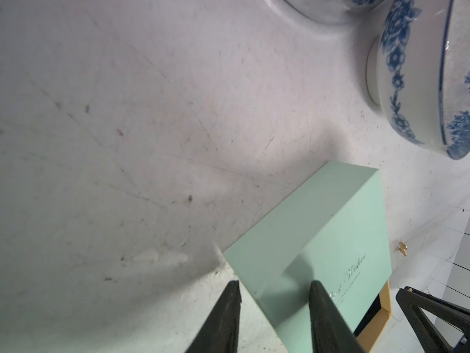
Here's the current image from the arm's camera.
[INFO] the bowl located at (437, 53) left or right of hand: Right.
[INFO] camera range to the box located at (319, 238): 4 in.
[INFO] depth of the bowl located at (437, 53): 3 in.
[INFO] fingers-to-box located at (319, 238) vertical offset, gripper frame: 1 in up.
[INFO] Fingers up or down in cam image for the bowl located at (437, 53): Up.
